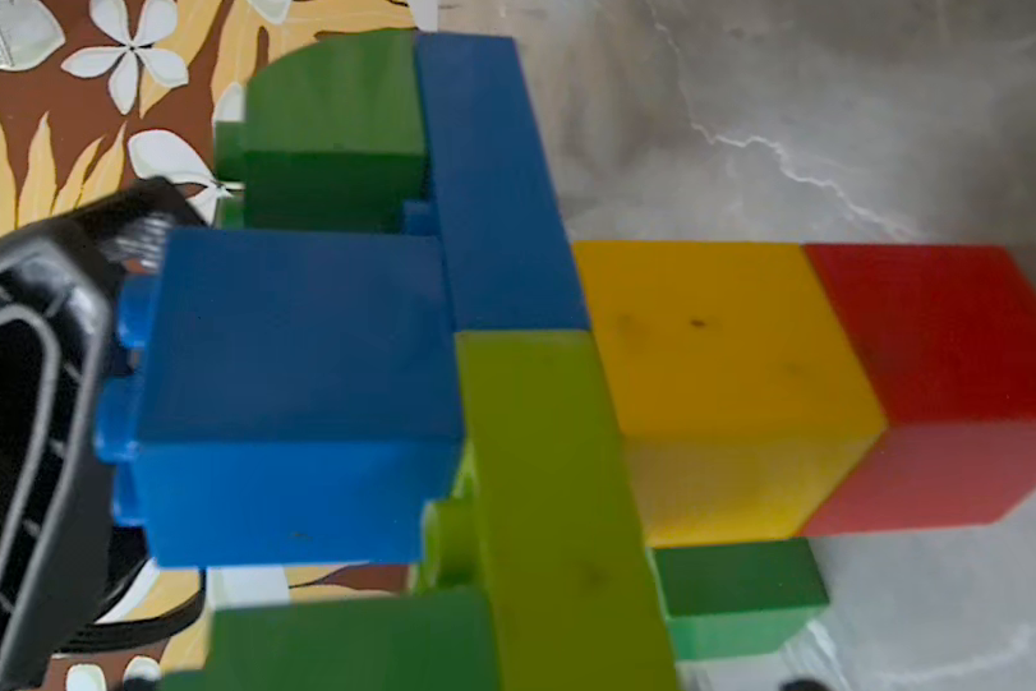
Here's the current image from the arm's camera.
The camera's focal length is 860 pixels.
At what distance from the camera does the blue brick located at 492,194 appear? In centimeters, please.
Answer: 13.1cm
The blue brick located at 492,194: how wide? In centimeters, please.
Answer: 1.9cm
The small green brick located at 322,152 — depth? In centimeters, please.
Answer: 13.4cm
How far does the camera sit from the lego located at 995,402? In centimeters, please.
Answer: 12.2cm
